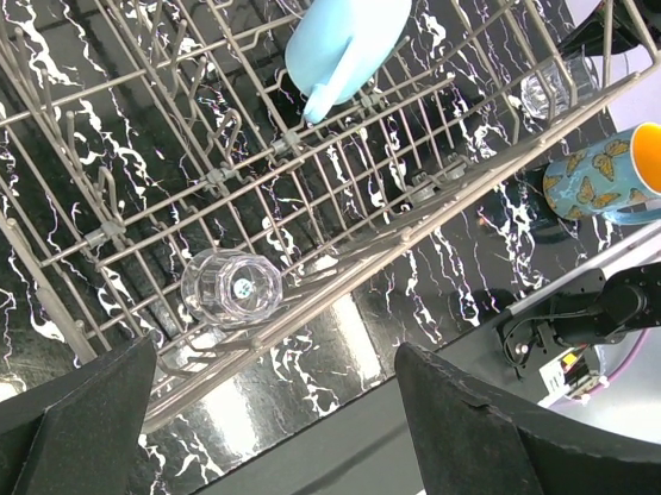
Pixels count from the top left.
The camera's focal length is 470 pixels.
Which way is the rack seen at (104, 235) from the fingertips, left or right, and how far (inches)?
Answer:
5.5 in to the left
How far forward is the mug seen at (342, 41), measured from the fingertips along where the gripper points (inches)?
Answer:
12.4 in
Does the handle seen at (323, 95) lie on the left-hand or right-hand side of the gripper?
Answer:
Right
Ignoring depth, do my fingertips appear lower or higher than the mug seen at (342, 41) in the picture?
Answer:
Lower
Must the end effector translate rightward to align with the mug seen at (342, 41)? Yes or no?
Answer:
Yes
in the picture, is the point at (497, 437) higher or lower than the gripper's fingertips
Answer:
Lower
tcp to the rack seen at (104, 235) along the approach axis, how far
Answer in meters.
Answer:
0.186 m
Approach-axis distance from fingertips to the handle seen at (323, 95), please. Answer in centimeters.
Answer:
30.4 cm
